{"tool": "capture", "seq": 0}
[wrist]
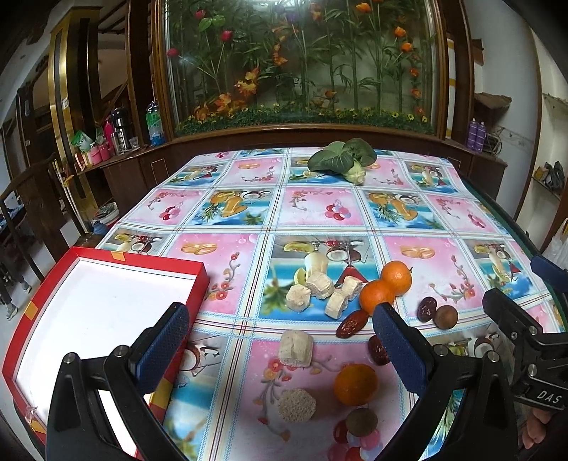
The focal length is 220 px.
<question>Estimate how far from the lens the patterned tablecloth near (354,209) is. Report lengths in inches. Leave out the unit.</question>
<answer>12.6</answer>
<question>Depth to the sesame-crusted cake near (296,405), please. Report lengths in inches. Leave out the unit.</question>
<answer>4.6</answer>
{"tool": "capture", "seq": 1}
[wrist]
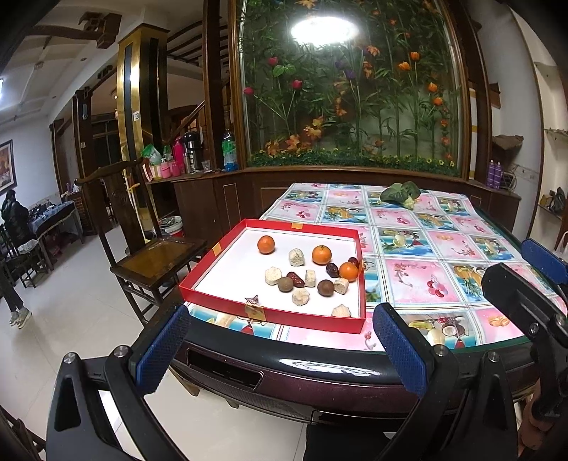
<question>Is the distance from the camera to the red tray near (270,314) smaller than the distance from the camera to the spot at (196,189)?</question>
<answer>Yep.</answer>
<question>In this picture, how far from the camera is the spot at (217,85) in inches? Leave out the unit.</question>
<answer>54.8</answer>
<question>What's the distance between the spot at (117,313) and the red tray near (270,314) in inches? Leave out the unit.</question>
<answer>60.5</answer>
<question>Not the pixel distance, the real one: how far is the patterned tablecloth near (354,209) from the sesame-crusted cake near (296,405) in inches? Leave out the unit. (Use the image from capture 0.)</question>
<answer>10.9</answer>
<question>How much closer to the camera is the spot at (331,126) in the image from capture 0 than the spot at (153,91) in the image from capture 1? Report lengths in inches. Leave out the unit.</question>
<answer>17.9</answer>
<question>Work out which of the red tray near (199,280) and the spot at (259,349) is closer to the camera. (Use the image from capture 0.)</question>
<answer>spot at (259,349)</answer>
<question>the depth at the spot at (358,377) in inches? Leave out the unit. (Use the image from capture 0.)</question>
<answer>4.5</answer>
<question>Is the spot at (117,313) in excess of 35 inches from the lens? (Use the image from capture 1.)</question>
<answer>Yep.</answer>
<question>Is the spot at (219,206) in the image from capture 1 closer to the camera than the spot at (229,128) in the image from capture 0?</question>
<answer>Nope.</answer>
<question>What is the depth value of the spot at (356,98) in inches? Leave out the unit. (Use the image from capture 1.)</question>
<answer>47.8</answer>
